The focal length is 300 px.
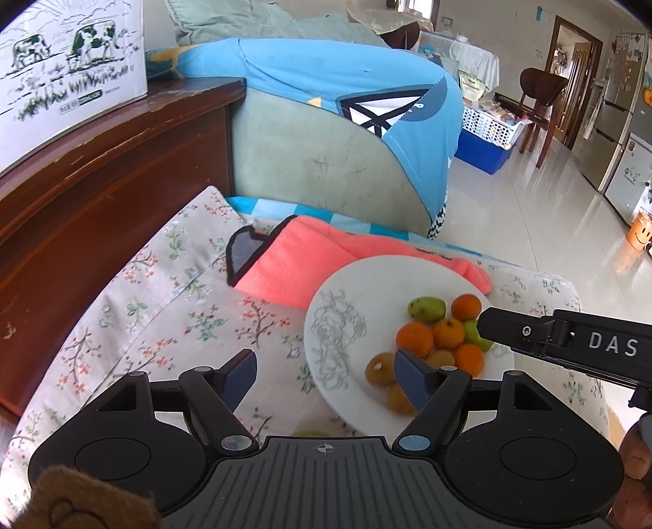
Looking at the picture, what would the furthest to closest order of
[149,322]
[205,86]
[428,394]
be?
[205,86]
[149,322]
[428,394]

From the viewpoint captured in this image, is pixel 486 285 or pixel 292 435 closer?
pixel 292 435

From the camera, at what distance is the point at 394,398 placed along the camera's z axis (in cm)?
21.3

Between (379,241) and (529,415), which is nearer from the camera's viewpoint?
(529,415)

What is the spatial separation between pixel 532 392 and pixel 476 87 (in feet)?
5.716

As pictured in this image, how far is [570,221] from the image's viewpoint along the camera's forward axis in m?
1.313

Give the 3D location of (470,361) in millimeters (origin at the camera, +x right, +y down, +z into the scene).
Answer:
(123, 69, 234)

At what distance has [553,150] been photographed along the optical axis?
261.5 centimetres

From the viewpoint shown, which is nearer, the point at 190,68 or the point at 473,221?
the point at 190,68

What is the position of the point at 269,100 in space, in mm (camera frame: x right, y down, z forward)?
(-78, -248, 358)

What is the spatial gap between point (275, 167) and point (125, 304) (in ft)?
0.940

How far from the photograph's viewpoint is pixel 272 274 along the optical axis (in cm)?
29.0

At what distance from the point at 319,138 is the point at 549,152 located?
3346mm

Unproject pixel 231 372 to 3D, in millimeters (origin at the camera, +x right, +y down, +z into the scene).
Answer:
(-35, 34, 106)

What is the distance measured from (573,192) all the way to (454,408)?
102.47 inches

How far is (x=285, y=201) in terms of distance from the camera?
45.9cm

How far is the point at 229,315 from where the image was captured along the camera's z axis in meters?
0.281

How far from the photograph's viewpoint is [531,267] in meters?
0.938

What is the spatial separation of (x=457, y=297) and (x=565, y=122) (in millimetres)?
5084

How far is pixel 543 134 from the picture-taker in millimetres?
1827

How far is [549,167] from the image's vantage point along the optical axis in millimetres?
2010

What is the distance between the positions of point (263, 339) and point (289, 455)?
0.704 feet

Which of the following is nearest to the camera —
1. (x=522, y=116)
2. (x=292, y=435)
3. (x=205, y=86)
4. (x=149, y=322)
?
(x=292, y=435)
